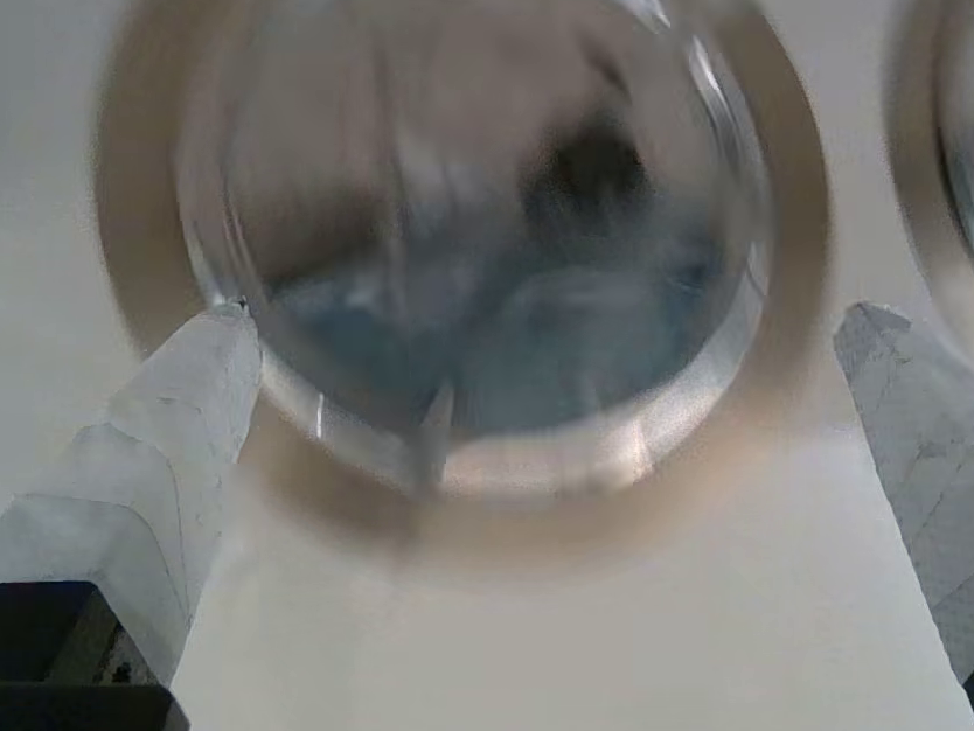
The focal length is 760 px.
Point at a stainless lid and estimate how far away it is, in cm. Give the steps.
Position in the image: (475, 189)
Edges: (183, 217), (771, 217)
Apparent span = 771 - 183 = 588 px
Actual span ≈ 25.3 cm
Depth = focal length * actual span / apparent span = 760 * 25.3 / 588 = 32.7 cm
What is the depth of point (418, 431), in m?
0.29
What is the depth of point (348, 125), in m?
0.31
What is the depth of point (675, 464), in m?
0.32
